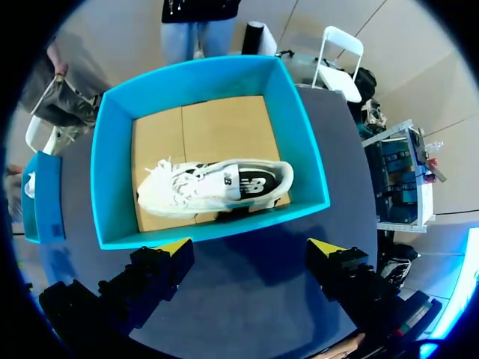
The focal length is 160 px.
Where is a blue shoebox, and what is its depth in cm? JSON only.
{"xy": [190, 82], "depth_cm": 26.2}
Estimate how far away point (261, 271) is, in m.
0.32
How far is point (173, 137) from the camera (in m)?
0.32
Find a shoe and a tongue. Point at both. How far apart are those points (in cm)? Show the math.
Shoe: at (182, 191), depth ≈ 23.3 cm
Tongue: at (220, 183), depth ≈ 22.7 cm
Gap across the image ≈ 6.5 cm
Depth gap = 23.3 - 22.7 = 0.6 cm
Straight-line distance = sqrt(gap across the image^2 + depth gap^2) = sqrt(6.5^2 + 0.6^2) = 6.5 cm
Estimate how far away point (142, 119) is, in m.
0.31
